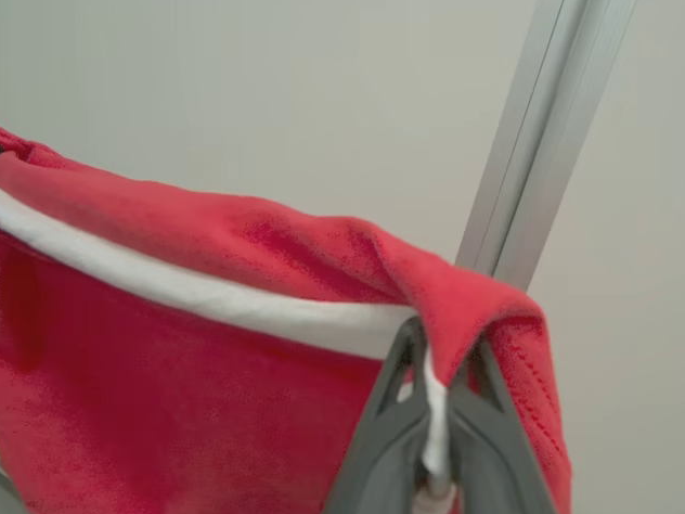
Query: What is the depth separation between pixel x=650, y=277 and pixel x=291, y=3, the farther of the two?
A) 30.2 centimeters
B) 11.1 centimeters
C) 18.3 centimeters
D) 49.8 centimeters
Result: B
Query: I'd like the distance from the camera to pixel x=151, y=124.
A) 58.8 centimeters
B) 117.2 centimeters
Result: A
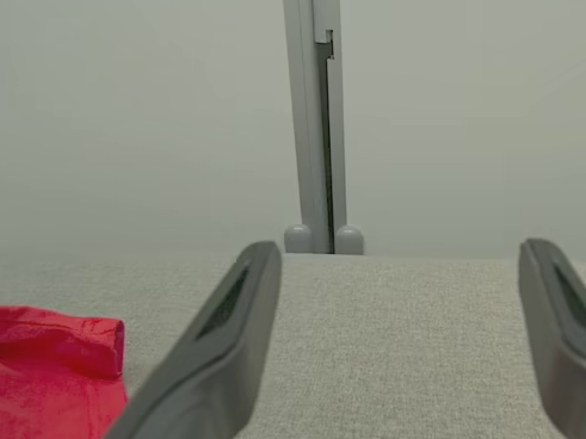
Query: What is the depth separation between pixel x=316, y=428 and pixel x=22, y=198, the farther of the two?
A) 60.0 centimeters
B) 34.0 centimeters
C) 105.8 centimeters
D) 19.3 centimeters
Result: A
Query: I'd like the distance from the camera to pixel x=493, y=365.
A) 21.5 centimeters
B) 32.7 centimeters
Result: B
